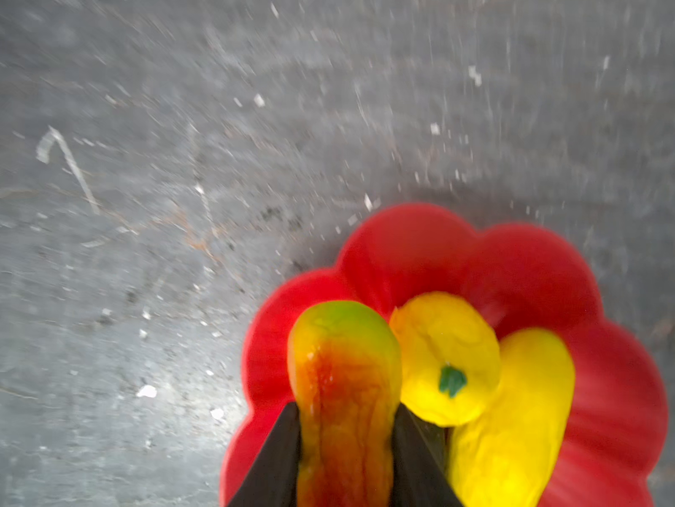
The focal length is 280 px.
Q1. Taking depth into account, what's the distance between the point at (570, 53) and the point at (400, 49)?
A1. ~139 millimeters.

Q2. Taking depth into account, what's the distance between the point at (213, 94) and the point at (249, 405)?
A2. ~207 millimeters.

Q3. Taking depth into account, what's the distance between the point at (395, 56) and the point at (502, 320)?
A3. ~202 millimeters.

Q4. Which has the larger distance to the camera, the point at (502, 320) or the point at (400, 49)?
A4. The point at (400, 49).

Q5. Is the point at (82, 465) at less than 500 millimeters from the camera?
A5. Yes.

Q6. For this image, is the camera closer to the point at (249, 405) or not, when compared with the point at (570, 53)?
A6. Yes.

